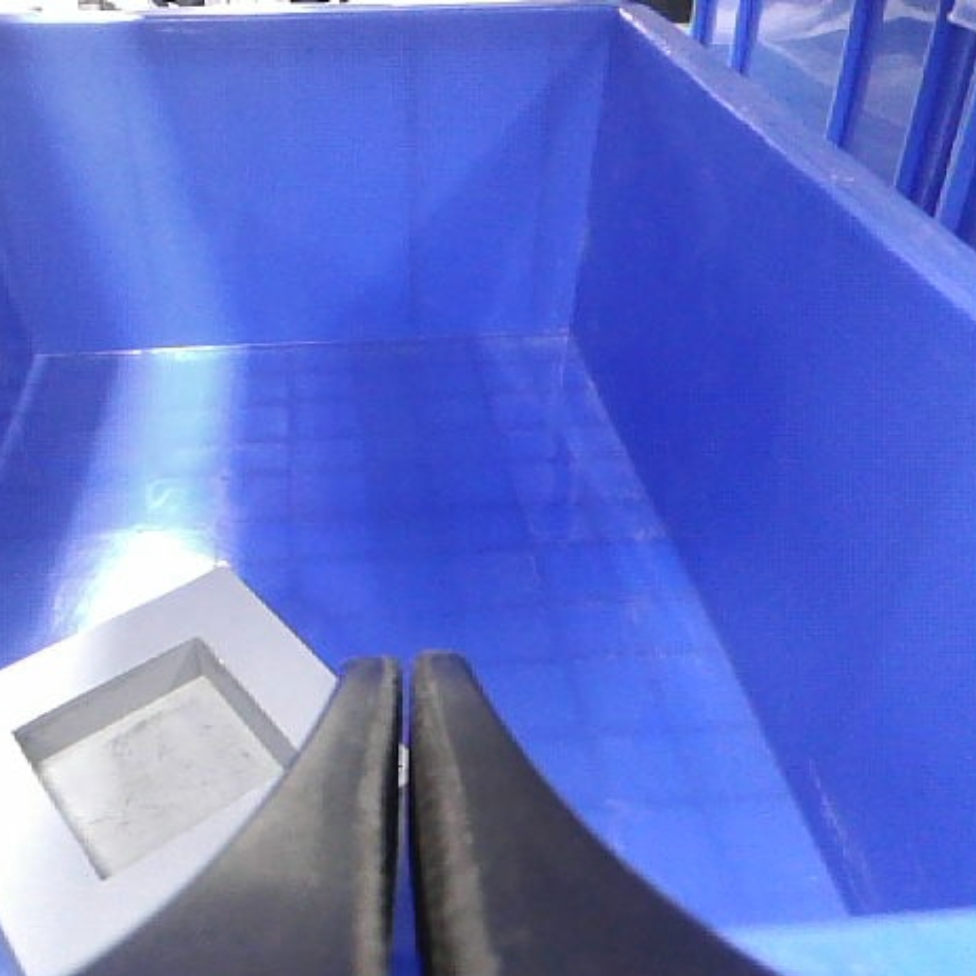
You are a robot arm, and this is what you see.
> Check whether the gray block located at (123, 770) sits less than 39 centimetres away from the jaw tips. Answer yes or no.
Yes.
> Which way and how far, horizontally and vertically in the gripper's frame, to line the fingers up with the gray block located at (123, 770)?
6.6 centimetres to the left / 8.9 centimetres down.
